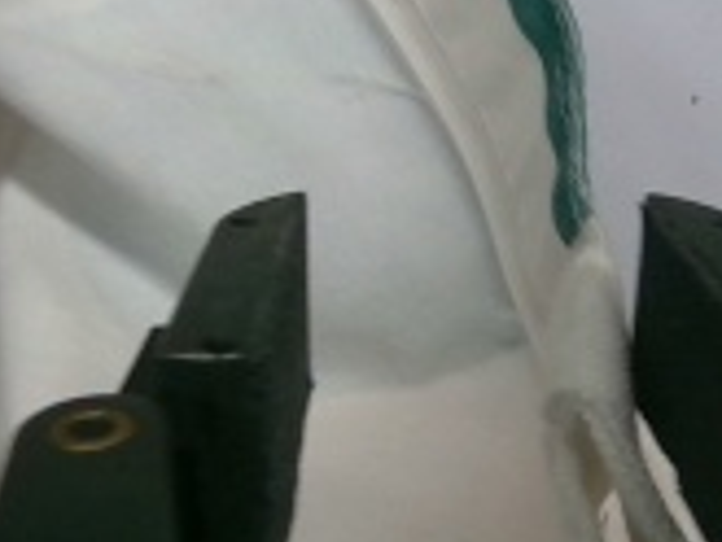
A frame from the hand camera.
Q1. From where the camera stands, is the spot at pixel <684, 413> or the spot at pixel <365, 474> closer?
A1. The spot at pixel <684, 413>, it seems.

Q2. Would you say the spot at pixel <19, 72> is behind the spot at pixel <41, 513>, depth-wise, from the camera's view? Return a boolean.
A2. true

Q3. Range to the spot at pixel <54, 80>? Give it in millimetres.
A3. I'd estimate 174 mm.

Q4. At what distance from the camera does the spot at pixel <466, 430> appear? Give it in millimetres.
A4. Maybe 187 mm.

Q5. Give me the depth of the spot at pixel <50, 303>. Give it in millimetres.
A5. I'd say 178 mm.

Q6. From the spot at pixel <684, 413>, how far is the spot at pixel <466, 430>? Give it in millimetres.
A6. The distance is about 100 mm.

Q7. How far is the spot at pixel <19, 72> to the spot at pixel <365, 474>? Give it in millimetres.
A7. Roughly 99 mm in a straight line.

